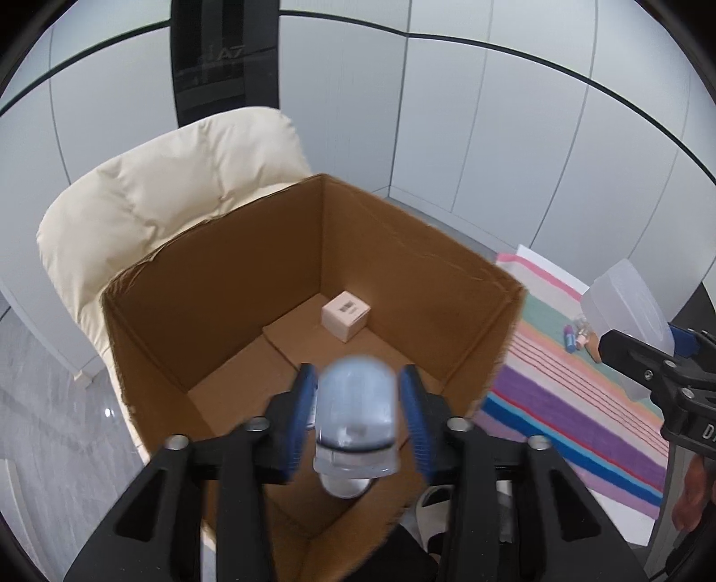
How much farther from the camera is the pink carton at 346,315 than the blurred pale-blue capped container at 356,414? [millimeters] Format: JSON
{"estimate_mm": 281}

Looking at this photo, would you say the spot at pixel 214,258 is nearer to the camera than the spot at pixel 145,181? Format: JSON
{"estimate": true}

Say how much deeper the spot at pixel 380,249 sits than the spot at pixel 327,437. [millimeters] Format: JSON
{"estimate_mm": 221}

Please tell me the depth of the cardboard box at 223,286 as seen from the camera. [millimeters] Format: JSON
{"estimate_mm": 294}

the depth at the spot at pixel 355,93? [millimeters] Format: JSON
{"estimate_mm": 959}

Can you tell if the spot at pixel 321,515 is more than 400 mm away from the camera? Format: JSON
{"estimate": false}

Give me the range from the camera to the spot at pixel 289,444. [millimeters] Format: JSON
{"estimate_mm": 73}

